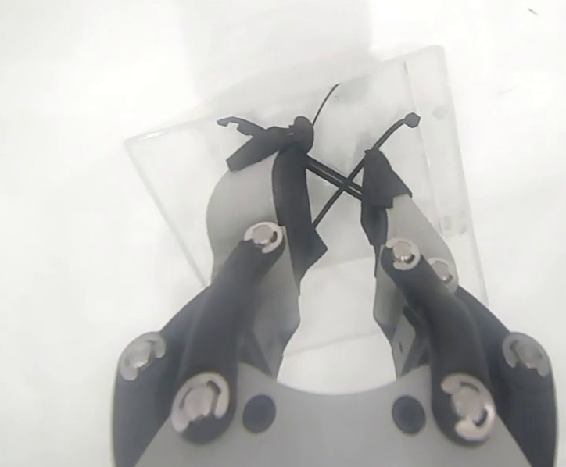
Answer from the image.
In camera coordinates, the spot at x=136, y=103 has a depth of 14.0 cm.
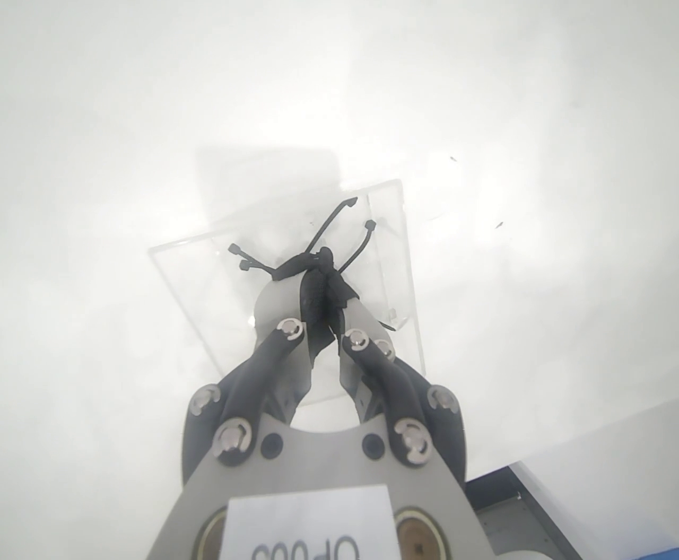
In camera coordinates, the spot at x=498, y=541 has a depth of 44.2 cm.
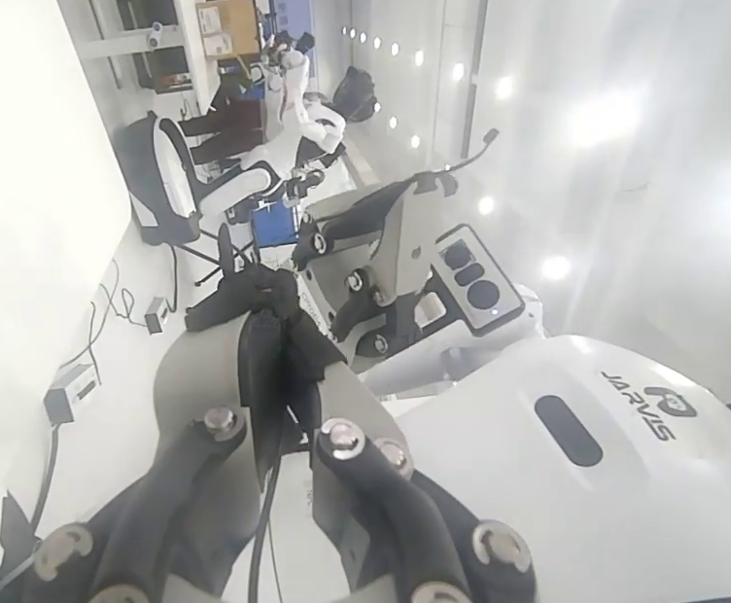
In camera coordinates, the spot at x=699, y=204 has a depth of 404.7 cm.
